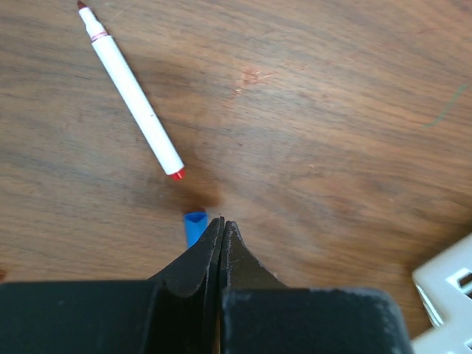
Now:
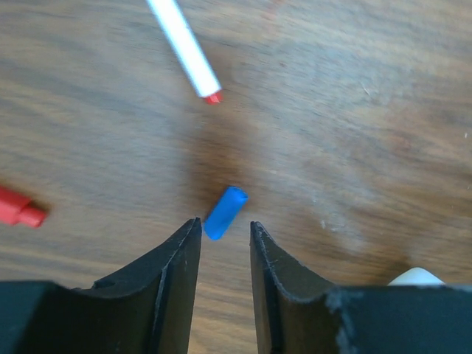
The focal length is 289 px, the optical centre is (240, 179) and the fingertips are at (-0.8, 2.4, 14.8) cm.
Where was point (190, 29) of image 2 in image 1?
[157, 116]
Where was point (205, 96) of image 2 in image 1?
[170, 174]
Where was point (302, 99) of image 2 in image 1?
[258, 172]
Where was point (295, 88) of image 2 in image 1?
[251, 163]
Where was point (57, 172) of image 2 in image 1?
[16, 239]
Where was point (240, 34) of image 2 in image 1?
[203, 119]
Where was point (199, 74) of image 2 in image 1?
[164, 155]
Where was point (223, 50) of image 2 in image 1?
[187, 132]
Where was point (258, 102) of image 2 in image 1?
[218, 175]
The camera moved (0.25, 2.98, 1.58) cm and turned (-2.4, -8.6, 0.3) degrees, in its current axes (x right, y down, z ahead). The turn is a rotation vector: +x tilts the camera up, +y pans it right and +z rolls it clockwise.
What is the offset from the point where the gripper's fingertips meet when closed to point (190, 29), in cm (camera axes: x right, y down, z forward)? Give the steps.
Match in image 1: (157, 116)
Lens distortion: small
With the camera's turn undone = (157, 116) rotated by (2.4, 8.6, -0.3) degrees = (201, 106)
Shift in y = 106 - 29 = 77 px
Pixels from centre = 106 - 179 = -73 px
Depth = (focal length * move down - pixels from centre * move ahead) / shift = (289 * 2.98 - (-73) * 1.58) / 77 = (861.22 - (-115.34)) / 77 = 976.56 / 77 = 12.7 cm
Right of the camera = (x - centre x) * depth / focal length = (190 - 240) * 12.7 / 289 = -2.2 cm
Down from the camera = (y - centre y) * depth / focal length = (29 - 179) * 12.7 / 289 = -6.6 cm
From the fingertips = (right, down, depth) - fingertips = (-2.2, -6.6, 12.7) - (-0.8, 2.4, 14.8) = (-1.4, -9.0, -2.1) cm
Between the fingers? no
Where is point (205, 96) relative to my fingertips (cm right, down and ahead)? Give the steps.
Match in image 1: (170, 174)
Lens distortion: small
With the camera's turn undone = (170, 174) rotated by (2.4, 8.6, -0.3) degrees = (215, 162)
Shift in y = 162 - 96 = 66 px
Pixels from centre = 162 - 179 = -17 px
Depth = (focal length * move down - pixels from centre * move ahead) / shift = (289 * 2.98 - (-17) * 1.58) / 66 = (861.22 - (-26.86)) / 66 = 888.08 / 66 = 13.5 cm
Right of the camera = (x - centre x) * depth / focal length = (205 - 240) * 13.5 / 289 = -1.6 cm
Down from the camera = (y - centre y) * depth / focal length = (96 - 179) * 13.5 / 289 = -3.9 cm
From the fingertips = (right, down, depth) - fingertips = (-1.6, -3.9, 13.5) - (-0.8, 2.4, 14.8) = (-0.8, -6.3, -1.3) cm
Between the fingers? no
